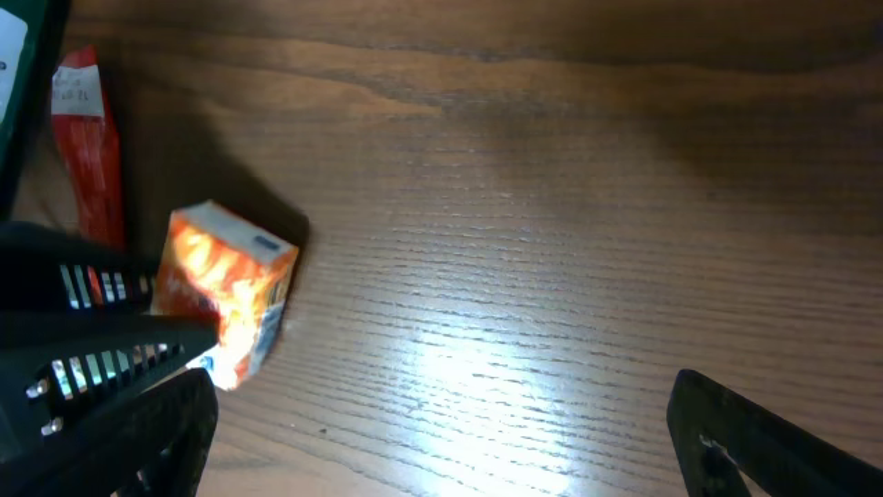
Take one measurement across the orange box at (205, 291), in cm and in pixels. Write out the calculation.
Actual size ≈ 5.7 cm
Endpoints: (158, 279), (283, 312)
Size in pixels = sqrt((283 - 158)^2 + (312 - 279)^2) = 129 px
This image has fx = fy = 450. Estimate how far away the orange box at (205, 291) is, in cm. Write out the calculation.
Depth = focal length * actual size / size in pixels = 450 * 5.7 / 129 = 19.9 cm
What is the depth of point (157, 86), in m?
0.226
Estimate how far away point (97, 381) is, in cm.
17.9
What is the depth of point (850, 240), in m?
0.146
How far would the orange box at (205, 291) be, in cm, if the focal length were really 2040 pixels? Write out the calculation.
Depth = focal length * actual size / size in pixels = 2040 * 5.7 / 129 = 90.1 cm
